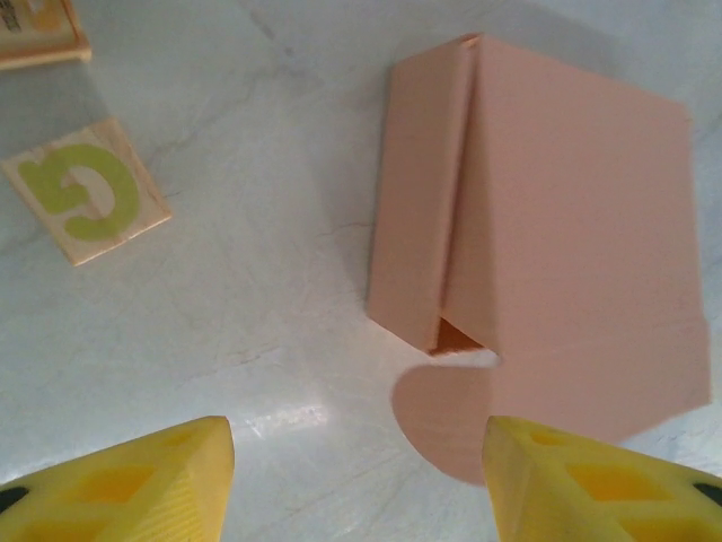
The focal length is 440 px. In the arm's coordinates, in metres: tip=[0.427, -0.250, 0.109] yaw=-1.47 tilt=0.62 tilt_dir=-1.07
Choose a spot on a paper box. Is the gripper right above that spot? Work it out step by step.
Paper box: at (552, 260)
Spot straight below the gripper: (231, 328)
Error right in the image ≈ 0.090 m
Error up in the image ≈ 0.025 m
Image right, in the arm's axes = (cos(yaw), sin(yaw)) = (cos(-1.47), sin(-1.47)) = (0.101, -0.995)
Image up, in the arm's axes = (-sin(yaw), cos(yaw)) = (0.995, 0.101)
Move = error right × image right + error up × image up = 0.090 × (0.101, -0.995) + 0.025 × (0.995, 0.101) = (0.034, -0.087) m
Goal = tip + move = (0.427, -0.250) + (0.034, -0.087) = (0.461, -0.337) m
Distance to move = √(0.034² + (-0.087)²) = 0.093 m
Lined up (within 0.02 m)? 0.093 ≥ 0.02, so no
